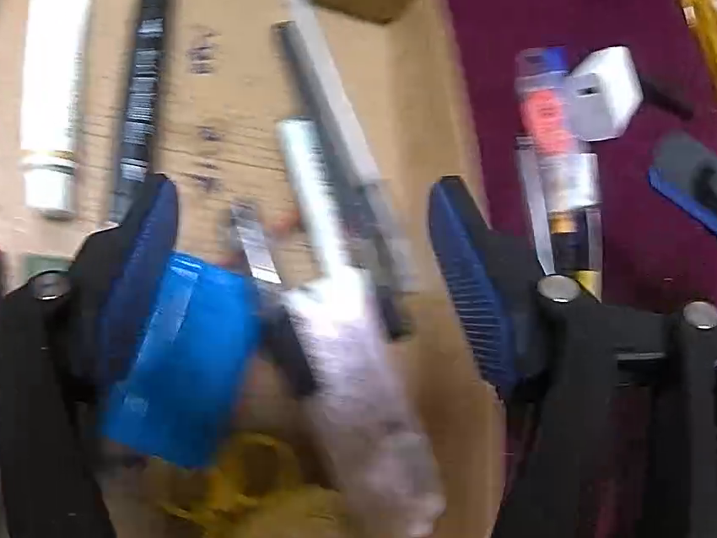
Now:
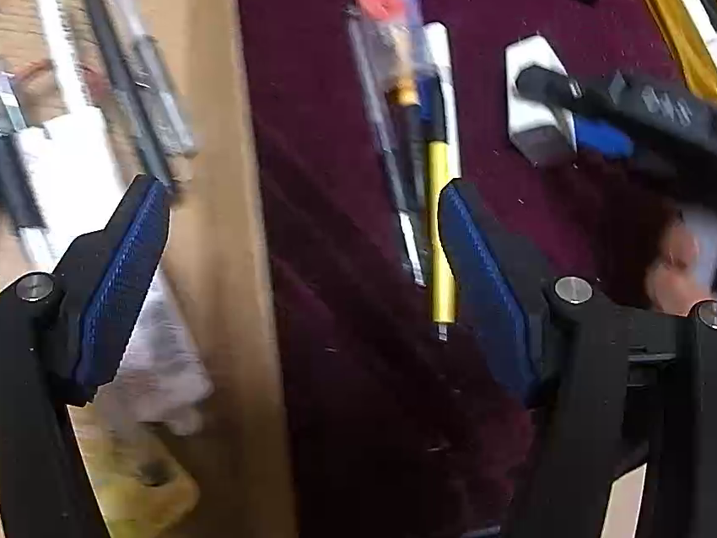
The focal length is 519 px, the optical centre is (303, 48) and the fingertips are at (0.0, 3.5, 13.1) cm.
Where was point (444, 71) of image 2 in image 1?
[594, 202]
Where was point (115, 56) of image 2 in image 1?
[348, 199]
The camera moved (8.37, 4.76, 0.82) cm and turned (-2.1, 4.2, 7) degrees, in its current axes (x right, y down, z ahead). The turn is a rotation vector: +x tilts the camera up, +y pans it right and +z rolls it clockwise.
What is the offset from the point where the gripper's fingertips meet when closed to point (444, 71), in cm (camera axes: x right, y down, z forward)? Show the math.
In image 1: (594, 202)
Lens distortion: too large to triangulate
Depth ~ 26.9 cm
Right of the camera ~ 7.5 cm
Down from the camera ~ 1.2 cm
From the fingertips = (right, down, depth) - fingertips = (7.5, 1.2, 26.9) - (0.0, 3.5, 13.1) = (7.5, -2.3, 13.8) cm
Would closing now pinch that exact spot? no
